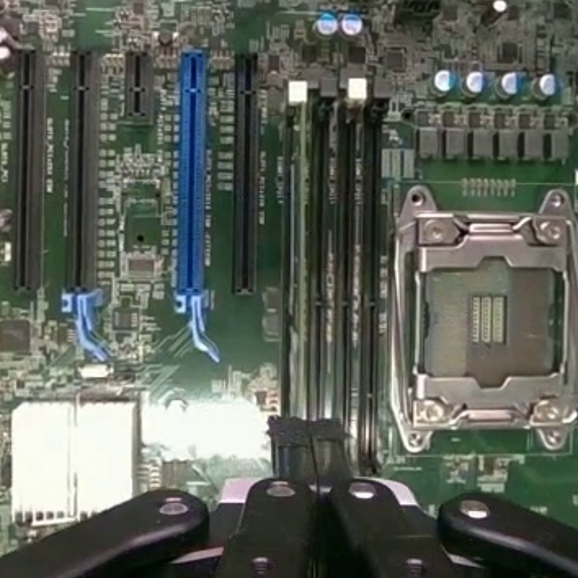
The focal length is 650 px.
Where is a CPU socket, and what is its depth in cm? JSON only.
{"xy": [490, 333], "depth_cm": 25.1}
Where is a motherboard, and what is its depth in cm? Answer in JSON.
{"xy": [214, 195], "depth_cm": 24.9}
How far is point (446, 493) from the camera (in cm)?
25.2
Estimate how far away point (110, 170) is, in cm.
24.7
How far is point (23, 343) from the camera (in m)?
0.244
